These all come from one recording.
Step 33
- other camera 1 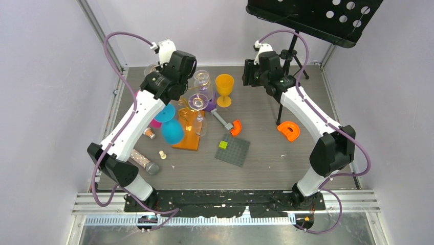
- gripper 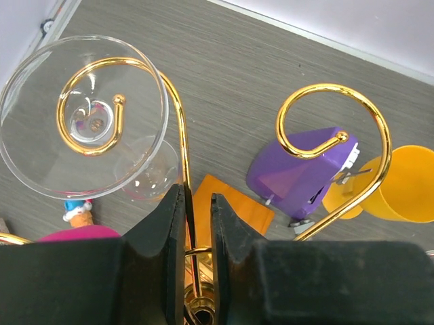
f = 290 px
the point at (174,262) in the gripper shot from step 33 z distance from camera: 7.3 cm
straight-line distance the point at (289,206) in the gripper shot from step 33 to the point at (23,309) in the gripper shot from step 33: 42.2 cm
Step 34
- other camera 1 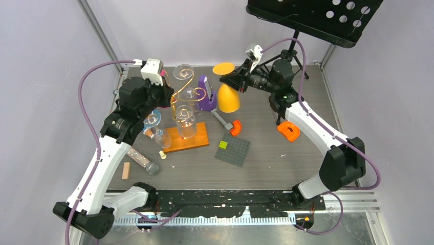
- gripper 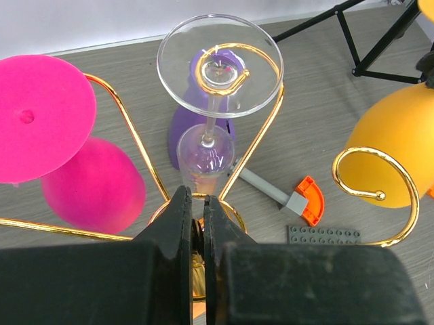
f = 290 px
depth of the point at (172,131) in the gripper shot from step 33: 48.1 cm
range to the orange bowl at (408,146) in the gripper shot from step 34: 22.4 cm
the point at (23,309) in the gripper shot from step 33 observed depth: 2.9 cm
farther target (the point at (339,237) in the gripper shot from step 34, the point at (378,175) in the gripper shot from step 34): The point at (339,237) in the gripper shot from step 34
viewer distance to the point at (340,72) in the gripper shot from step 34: 65.7 cm
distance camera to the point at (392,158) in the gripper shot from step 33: 34.4 cm
